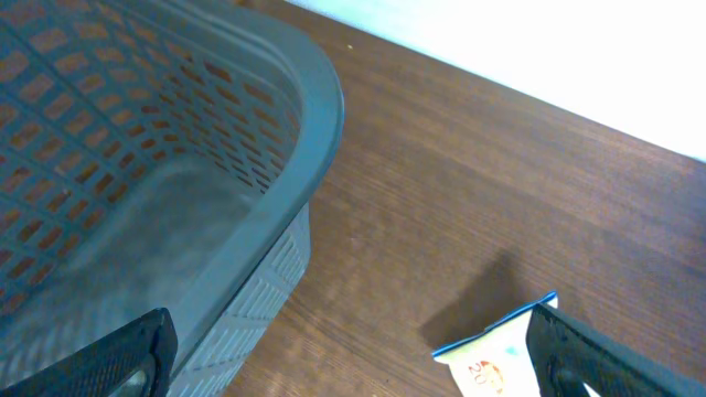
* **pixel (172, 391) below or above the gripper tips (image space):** below
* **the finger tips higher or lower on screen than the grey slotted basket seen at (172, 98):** lower
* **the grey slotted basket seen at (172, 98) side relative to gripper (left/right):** left
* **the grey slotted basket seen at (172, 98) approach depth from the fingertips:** 274 millimetres
